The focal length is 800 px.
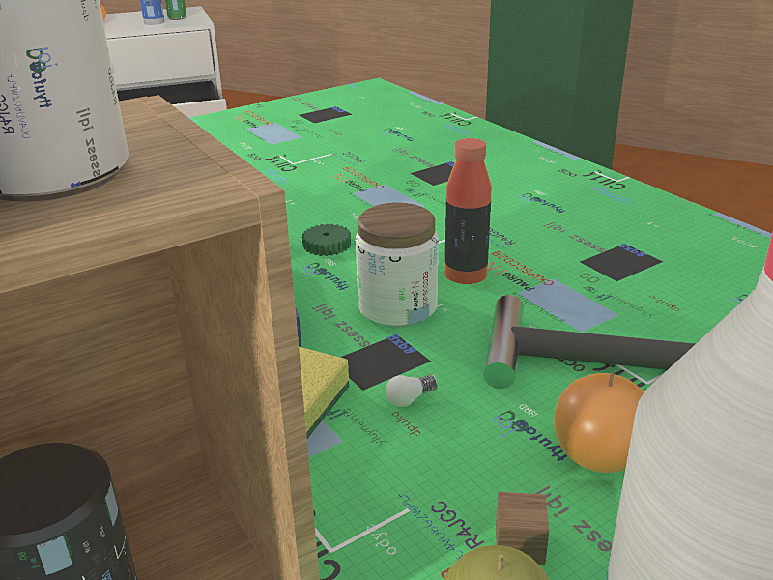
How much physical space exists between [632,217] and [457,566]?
2.007 feet

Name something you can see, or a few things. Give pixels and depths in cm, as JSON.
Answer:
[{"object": "block", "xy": [523, 523], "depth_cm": 50.4}, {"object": "hammer", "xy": [565, 346], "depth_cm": 69.1}]

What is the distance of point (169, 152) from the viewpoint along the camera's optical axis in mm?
373

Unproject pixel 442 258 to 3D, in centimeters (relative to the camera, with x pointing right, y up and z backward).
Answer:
(6.0, 3.4, -87.3)

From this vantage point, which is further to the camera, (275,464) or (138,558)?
(138,558)

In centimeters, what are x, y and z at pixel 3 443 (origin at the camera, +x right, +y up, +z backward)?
(-23.2, -9.3, -48.8)

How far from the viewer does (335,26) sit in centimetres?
362.2

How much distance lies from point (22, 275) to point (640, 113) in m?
3.196

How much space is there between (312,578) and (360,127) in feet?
2.955

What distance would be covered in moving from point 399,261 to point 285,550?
0.323 meters

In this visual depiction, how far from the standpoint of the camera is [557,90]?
2.472 m

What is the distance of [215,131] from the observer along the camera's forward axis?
1.241 m

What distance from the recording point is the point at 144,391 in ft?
1.726

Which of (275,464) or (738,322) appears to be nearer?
(738,322)

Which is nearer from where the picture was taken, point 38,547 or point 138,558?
point 38,547

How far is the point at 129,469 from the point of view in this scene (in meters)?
0.547

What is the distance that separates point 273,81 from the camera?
3.912 metres

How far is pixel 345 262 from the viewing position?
2.852 ft
